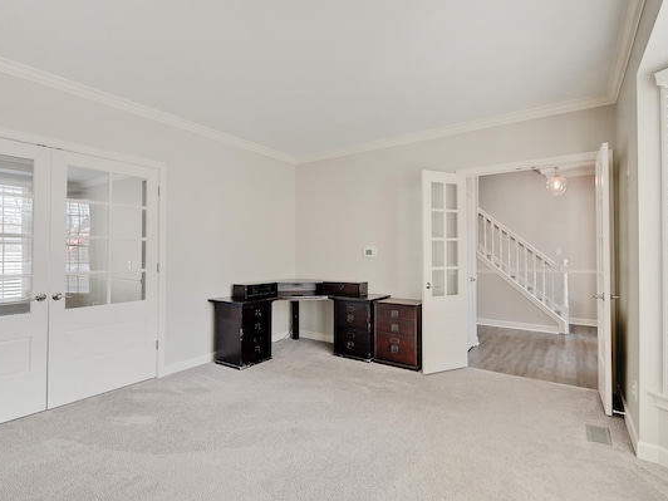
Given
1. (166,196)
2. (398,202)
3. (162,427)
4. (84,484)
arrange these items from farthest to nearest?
1. (398,202)
2. (166,196)
3. (162,427)
4. (84,484)

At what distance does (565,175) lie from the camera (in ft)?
20.7

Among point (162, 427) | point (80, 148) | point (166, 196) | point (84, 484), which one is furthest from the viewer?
point (166, 196)

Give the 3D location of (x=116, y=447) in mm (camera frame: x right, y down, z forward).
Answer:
(-1407, 1271, 2340)

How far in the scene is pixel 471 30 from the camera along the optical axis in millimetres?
2364

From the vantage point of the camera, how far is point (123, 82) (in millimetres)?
2974

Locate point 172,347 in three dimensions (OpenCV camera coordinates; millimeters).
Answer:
(-1689, 1009, 3796)

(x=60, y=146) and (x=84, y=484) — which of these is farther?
(x=60, y=146)

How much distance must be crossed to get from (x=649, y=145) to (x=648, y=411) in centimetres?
160

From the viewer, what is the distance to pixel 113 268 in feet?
11.0

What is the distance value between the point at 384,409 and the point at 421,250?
2.04 m

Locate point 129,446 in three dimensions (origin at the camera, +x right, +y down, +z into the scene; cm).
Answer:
(-133, 127, 236)

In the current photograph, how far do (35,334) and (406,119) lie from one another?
3893 mm

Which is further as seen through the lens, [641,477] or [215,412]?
[215,412]

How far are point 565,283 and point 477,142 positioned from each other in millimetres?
3485

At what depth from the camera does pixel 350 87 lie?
315cm

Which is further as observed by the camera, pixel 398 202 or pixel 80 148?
pixel 398 202

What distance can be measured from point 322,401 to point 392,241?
7.33 feet

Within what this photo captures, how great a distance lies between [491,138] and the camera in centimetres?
396

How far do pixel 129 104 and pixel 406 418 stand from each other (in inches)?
144

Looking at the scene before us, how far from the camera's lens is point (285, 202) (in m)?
5.34

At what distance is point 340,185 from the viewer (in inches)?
199

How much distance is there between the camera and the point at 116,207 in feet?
11.1
